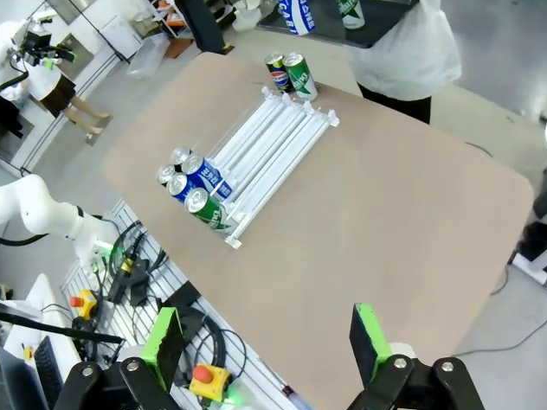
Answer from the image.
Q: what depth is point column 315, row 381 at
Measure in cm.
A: Maybe 49.2 cm.
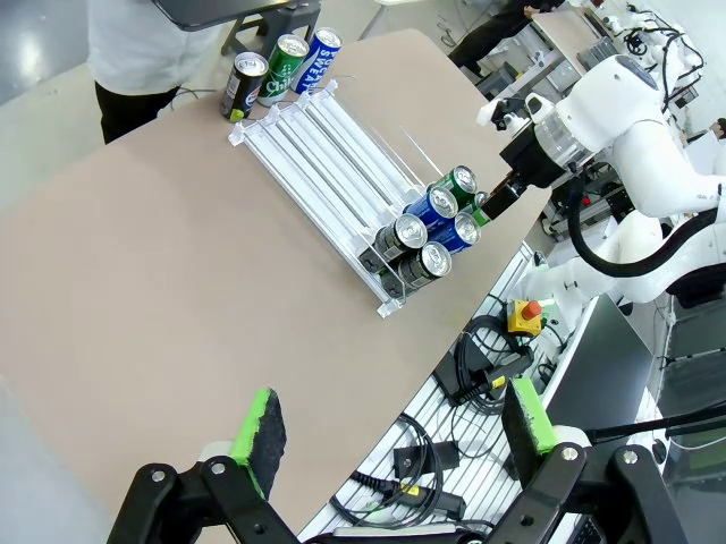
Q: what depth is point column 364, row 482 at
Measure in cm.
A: Maybe 67.7 cm.
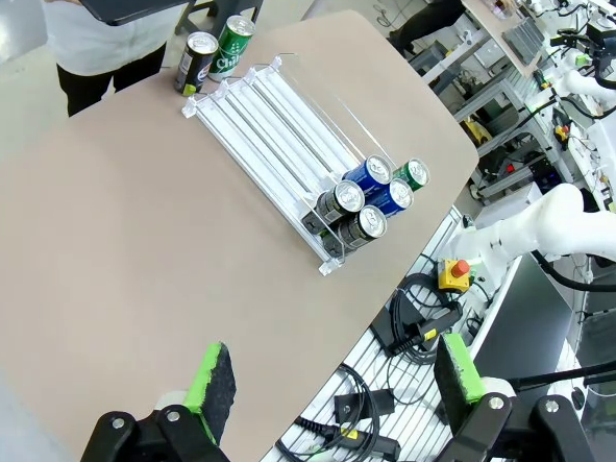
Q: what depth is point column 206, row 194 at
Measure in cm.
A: Maybe 58.5 cm.
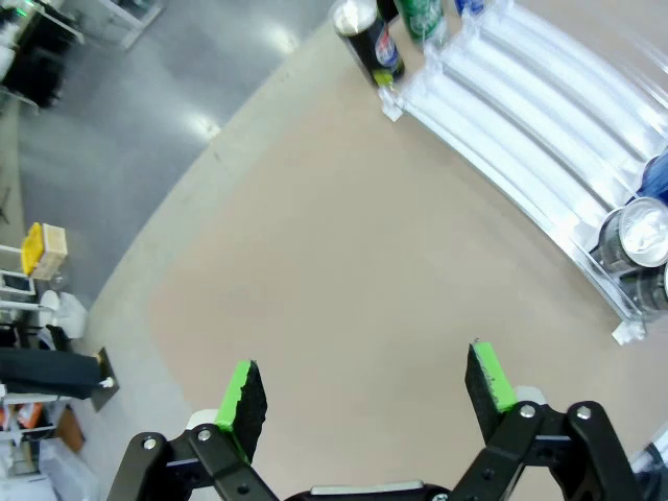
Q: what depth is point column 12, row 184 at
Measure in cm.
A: Maybe 306.0 cm.
